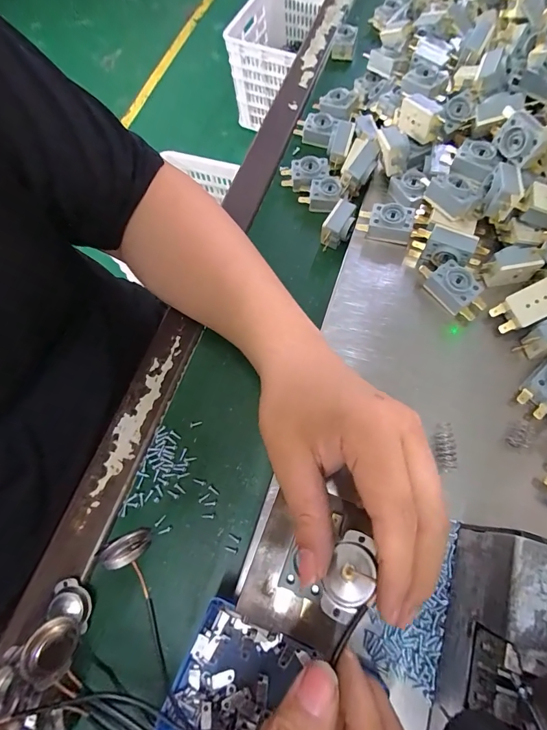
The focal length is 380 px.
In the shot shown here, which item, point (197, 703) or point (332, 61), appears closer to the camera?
point (197, 703)

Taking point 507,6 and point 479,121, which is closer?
point 479,121

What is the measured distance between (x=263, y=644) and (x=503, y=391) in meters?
0.240

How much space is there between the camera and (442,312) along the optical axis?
30.9 cm

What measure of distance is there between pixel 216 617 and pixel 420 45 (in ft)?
1.860

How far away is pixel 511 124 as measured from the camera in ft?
0.962

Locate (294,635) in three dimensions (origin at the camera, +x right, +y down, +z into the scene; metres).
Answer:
(0.012, 0.151, 0.216)

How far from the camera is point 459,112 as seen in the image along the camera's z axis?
33.6 centimetres

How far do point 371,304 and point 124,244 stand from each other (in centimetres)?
21.3

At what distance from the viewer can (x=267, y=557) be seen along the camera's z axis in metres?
0.229

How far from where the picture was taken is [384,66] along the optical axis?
39.8 centimetres

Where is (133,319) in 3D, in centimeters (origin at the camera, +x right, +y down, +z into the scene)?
(-14.2, -4.6, 39.4)

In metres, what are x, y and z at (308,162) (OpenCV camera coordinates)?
(0.036, -0.206, 0.380)

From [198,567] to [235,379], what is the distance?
0.141 meters

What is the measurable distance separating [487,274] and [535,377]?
9.4 centimetres

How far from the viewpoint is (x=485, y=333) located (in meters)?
0.303

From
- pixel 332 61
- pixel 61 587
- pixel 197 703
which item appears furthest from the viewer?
pixel 332 61

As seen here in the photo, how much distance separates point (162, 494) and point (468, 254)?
0.306 m

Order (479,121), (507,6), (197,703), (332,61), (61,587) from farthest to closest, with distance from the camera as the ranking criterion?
(332,61), (507,6), (479,121), (61,587), (197,703)

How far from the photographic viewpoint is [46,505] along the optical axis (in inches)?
11.61

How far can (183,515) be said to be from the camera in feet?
0.940

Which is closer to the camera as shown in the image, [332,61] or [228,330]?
[228,330]

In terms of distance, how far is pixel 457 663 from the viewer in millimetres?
218
